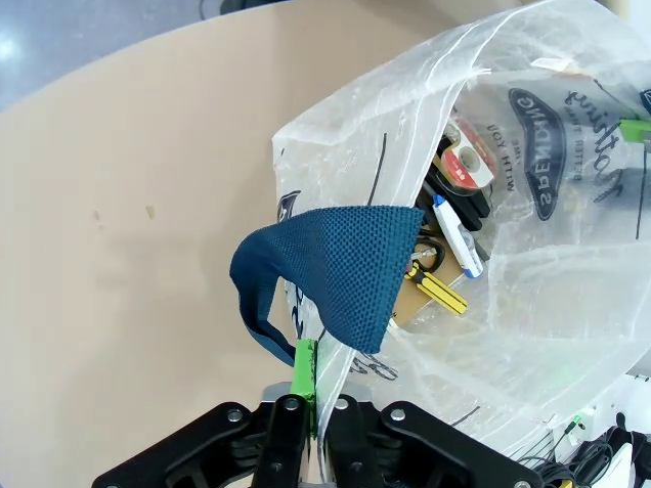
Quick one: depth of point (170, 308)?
approximately 27.8 cm
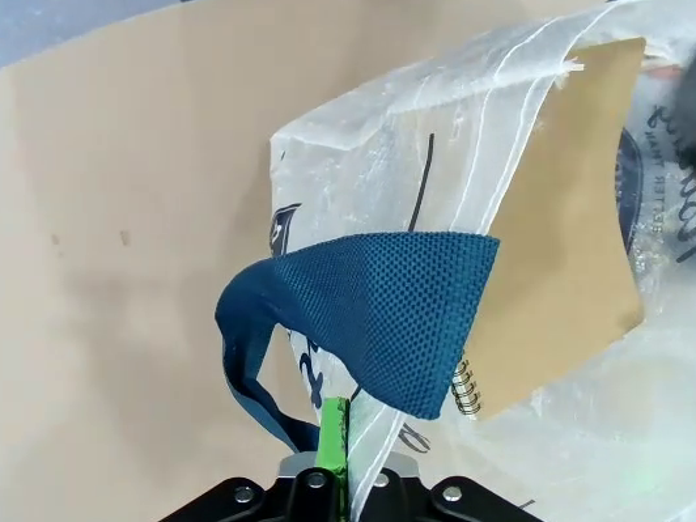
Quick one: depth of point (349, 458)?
approximately 11.1 cm
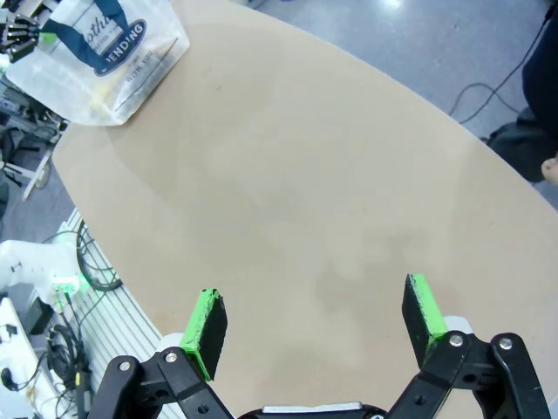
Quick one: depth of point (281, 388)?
approximately 35.5 cm
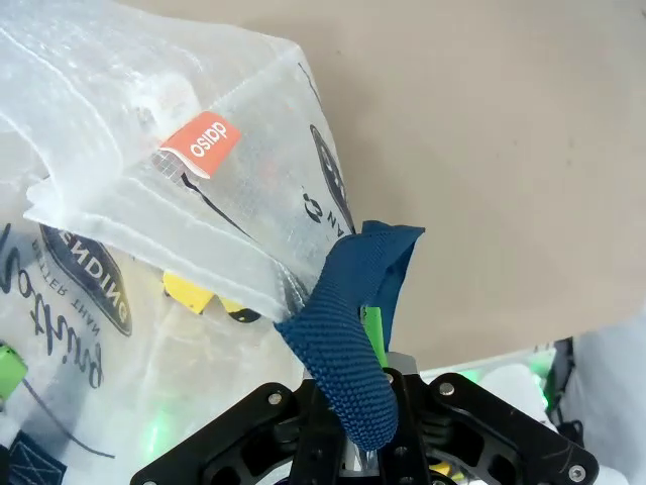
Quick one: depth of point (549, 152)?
approximately 32.3 cm
